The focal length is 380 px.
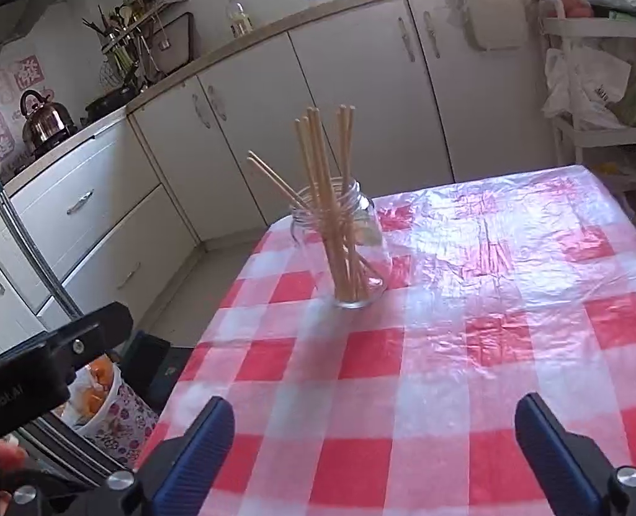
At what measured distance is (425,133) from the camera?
3.582 feet

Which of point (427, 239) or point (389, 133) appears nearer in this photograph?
point (427, 239)

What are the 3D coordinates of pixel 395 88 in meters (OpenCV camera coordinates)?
(0.212, -0.507, 1.036)

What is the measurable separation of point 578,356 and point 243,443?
281 millimetres

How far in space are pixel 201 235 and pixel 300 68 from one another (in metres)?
0.871

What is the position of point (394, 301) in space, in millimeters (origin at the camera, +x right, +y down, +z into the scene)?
(75, 42, 368)

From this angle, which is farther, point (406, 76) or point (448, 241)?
point (406, 76)

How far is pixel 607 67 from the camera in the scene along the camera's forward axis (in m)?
0.595

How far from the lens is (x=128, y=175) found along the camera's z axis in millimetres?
1339

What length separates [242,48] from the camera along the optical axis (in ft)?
3.548

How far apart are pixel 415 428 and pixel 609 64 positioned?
876 mm

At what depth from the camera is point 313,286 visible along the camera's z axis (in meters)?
0.439

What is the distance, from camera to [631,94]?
0.600 m

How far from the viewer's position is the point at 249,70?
112.4 cm

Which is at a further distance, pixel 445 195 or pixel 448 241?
pixel 445 195

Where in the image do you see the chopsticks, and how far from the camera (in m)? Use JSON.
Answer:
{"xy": [325, 169], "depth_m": 0.355}

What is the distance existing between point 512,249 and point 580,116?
24.19 inches

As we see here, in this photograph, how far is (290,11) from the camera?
1.409 meters
